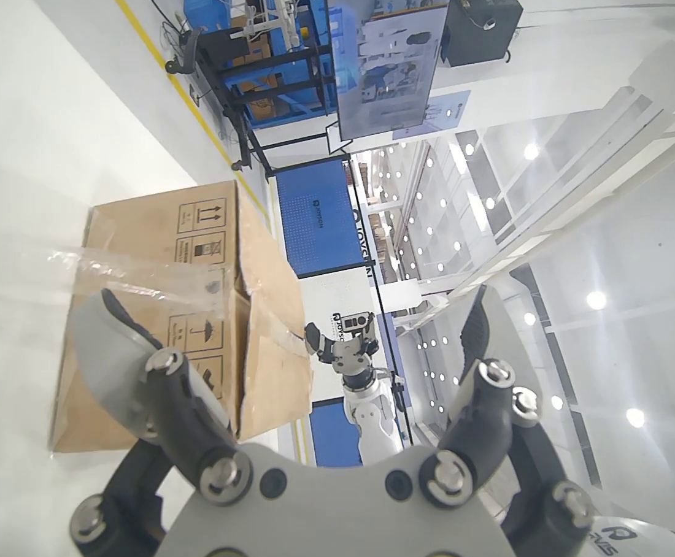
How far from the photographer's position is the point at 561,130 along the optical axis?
422.5 centimetres

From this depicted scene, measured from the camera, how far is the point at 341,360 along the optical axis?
544mm

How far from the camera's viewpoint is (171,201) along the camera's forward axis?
0.287 metres

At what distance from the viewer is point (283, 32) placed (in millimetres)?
2207

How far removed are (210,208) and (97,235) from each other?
0.123m

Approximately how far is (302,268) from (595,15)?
4.177 meters

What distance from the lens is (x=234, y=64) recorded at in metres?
2.420

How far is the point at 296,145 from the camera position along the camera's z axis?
3.496 meters

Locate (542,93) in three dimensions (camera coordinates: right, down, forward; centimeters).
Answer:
(232.2, -209.7, 316.3)

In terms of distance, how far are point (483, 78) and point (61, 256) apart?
12.515 ft

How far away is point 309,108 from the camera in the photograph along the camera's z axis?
2972mm

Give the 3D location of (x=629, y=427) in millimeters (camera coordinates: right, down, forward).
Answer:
(4169, 2130, 3854)

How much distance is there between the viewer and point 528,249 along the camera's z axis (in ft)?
16.677

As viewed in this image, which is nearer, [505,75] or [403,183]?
[505,75]

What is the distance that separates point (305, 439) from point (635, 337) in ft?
15.721

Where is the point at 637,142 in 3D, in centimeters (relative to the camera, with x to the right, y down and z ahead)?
(381.5, -173.6, 342.7)

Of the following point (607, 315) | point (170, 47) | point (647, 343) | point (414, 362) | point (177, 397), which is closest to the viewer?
point (177, 397)

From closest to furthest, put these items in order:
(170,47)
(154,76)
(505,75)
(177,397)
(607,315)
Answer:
(177,397) → (154,76) → (170,47) → (505,75) → (607,315)

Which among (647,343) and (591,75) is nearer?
(591,75)

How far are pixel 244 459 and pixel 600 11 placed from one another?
4804 millimetres

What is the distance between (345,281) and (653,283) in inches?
170.70

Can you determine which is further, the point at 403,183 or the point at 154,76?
the point at 403,183

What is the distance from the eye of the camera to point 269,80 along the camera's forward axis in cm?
265.7
